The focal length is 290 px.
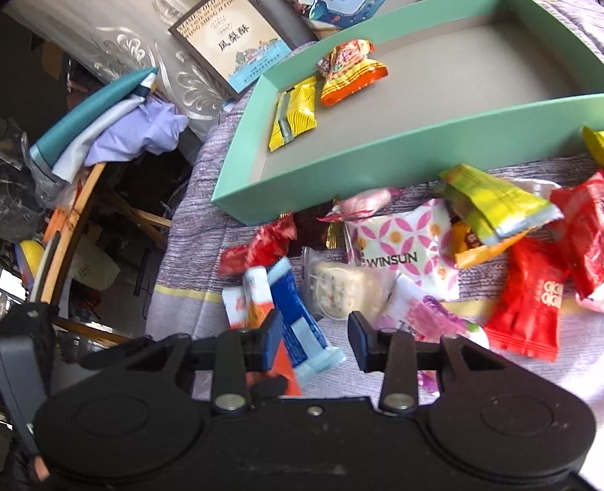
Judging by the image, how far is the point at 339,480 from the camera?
0.115 feet

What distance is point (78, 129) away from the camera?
1.135 ft

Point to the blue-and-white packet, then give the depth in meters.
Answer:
[298,324], 0.203 meters

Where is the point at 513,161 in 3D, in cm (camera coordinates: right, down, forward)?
(15.4, -6.3, 16.3)

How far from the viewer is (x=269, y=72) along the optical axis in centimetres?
37.6

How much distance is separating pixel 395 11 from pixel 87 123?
0.495 meters

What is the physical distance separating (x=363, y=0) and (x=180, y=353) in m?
0.558

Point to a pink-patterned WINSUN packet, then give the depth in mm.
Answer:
(402,243), 169 mm

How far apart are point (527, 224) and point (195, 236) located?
0.391 metres

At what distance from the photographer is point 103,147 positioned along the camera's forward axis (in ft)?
1.275

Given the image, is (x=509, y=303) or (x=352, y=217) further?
(x=352, y=217)

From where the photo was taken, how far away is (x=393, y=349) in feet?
0.263

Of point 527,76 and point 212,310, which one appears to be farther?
point 212,310

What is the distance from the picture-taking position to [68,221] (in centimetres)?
34.7

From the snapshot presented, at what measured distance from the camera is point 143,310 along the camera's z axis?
1.577 m

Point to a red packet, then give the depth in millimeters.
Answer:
[527,302], 120 millimeters

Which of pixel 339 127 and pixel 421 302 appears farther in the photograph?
pixel 339 127

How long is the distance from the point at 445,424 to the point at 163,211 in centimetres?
117.6

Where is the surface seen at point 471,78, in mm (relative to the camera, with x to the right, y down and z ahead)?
(166, -166, 213)

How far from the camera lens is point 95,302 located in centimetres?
215.2
